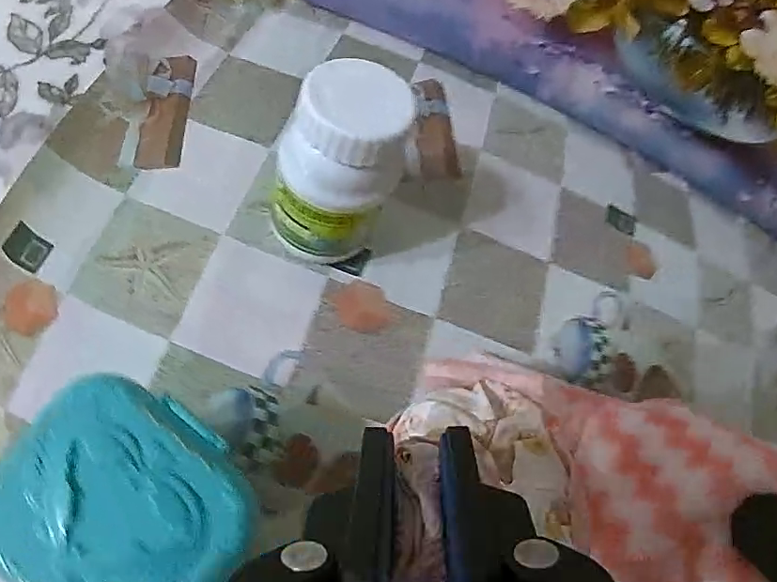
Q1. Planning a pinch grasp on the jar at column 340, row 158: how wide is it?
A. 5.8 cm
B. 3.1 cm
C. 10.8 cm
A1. A

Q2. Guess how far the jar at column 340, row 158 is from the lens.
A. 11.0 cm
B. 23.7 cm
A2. B

